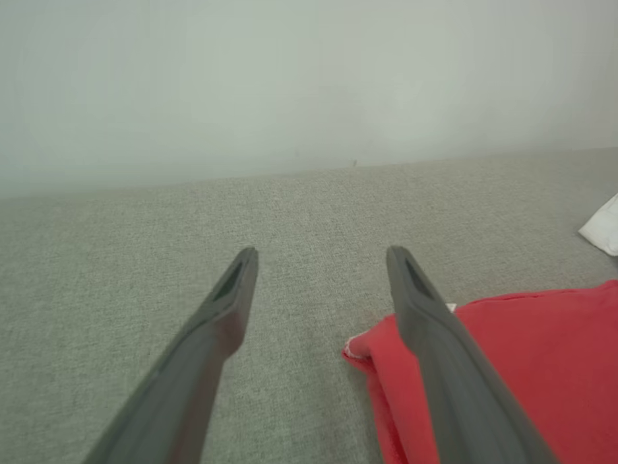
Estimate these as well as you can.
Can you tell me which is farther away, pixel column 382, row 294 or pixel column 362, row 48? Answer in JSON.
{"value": "pixel column 362, row 48"}
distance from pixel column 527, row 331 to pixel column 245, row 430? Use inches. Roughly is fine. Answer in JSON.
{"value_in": 7}
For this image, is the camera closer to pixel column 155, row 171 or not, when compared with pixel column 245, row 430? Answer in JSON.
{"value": false}
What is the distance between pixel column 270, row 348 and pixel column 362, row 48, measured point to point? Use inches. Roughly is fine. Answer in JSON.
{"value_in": 15}
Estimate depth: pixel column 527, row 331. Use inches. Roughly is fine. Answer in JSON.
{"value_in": 7}
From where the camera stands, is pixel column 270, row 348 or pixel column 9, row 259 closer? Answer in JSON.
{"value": "pixel column 270, row 348"}
